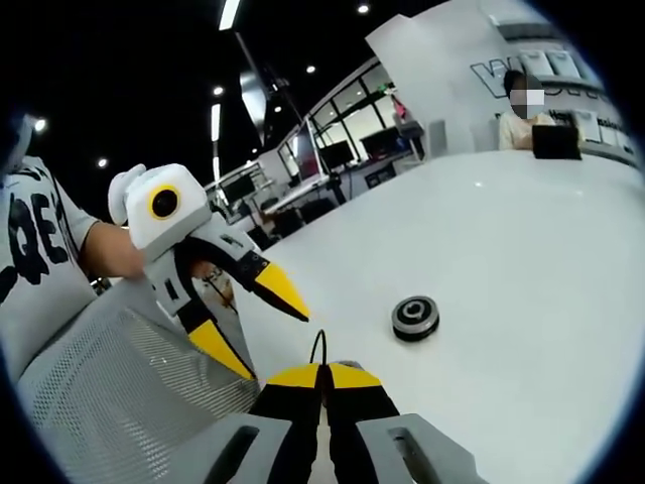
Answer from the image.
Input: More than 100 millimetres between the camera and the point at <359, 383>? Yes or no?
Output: No
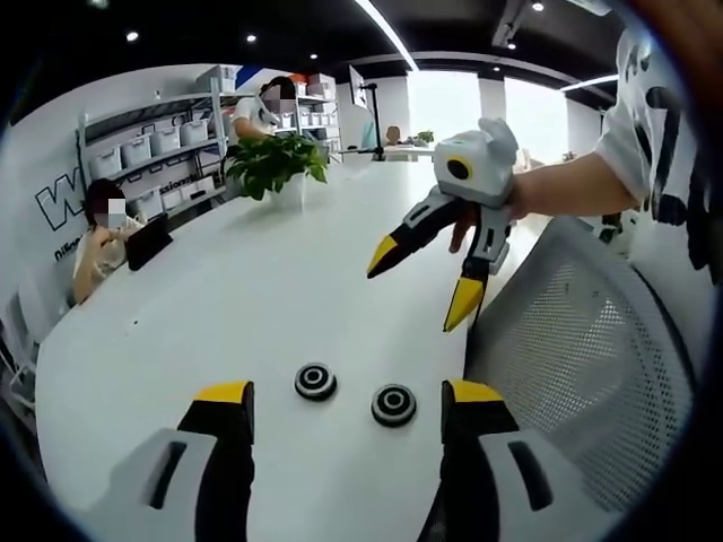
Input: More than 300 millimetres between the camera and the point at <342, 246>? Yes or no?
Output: Yes
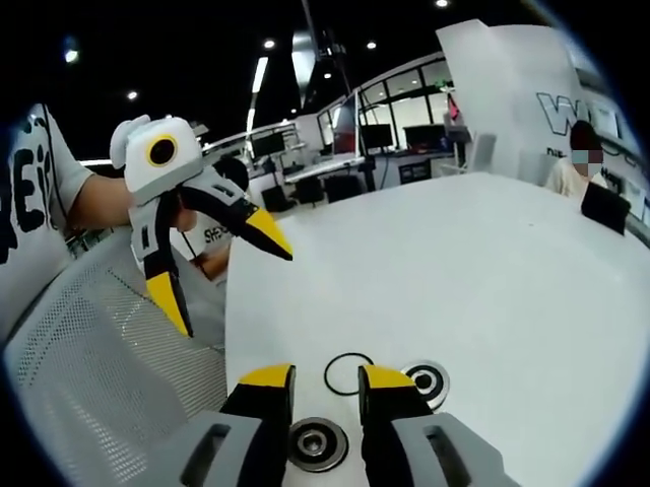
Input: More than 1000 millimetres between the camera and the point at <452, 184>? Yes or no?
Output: No
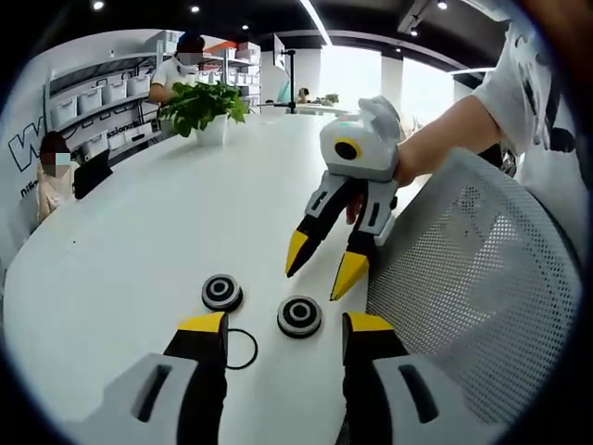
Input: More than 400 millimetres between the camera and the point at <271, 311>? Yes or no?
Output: No
